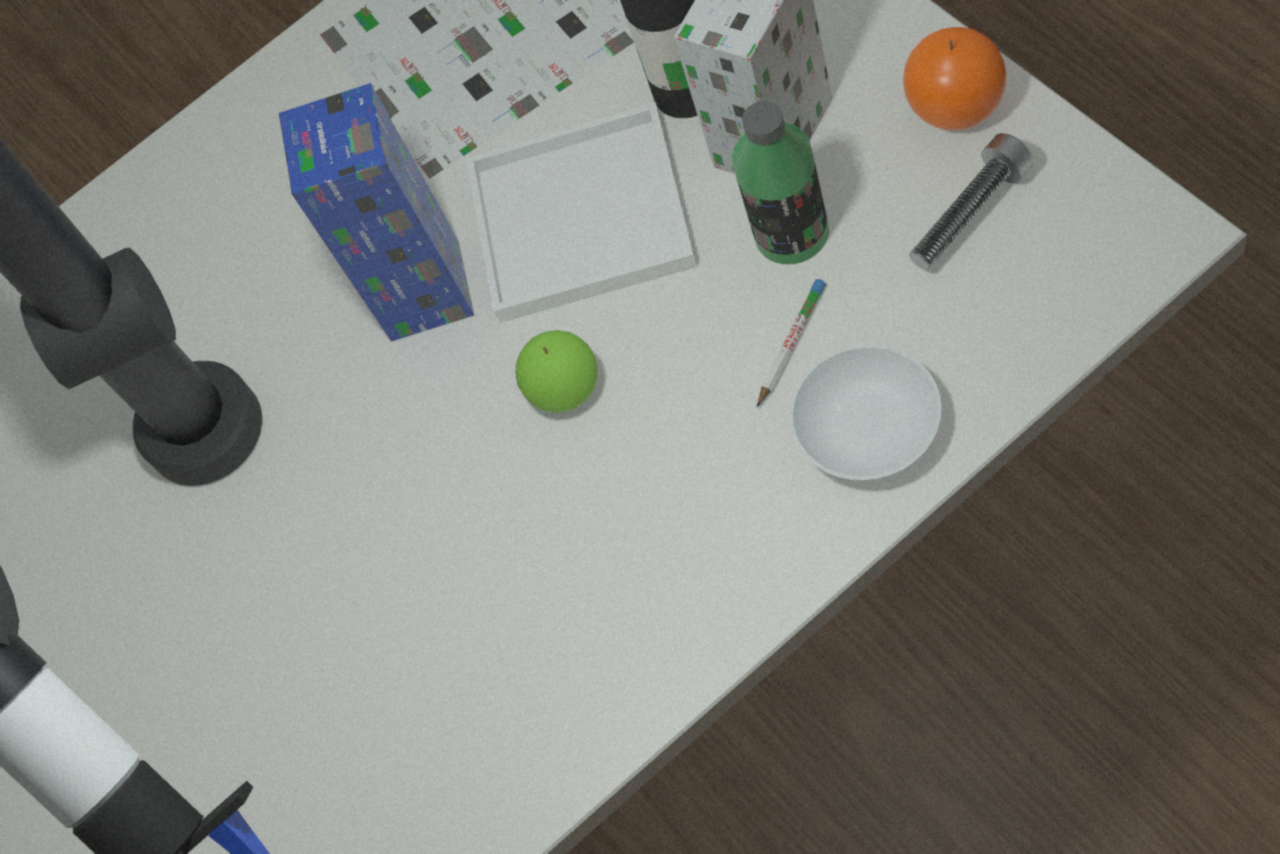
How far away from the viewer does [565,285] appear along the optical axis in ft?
4.811

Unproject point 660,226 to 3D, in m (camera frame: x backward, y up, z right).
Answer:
(-1.492, 0.164, 0.017)

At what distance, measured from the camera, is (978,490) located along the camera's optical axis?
6.936 ft

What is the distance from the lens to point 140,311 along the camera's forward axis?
4.269 ft

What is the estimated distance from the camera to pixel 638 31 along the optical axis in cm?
144.9

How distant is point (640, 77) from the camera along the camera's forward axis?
1.569 m

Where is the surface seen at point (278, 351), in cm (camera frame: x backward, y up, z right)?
(-152.1, 6.3, -30.1)

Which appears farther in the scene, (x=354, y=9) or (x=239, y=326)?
(x=354, y=9)

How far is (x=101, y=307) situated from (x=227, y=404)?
0.628ft

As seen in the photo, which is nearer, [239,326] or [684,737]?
[684,737]

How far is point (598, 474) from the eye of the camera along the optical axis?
1.405 meters

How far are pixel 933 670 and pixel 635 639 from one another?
775mm

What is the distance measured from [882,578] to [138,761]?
1.192 m

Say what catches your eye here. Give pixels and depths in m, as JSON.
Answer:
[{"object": "pencil", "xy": [791, 339], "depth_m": 1.412}, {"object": "box", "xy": [752, 66], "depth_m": 1.346}]

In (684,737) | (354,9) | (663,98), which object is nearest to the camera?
(684,737)

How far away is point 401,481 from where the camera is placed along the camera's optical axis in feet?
4.723

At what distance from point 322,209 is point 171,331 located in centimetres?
14.4

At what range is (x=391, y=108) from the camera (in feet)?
5.290
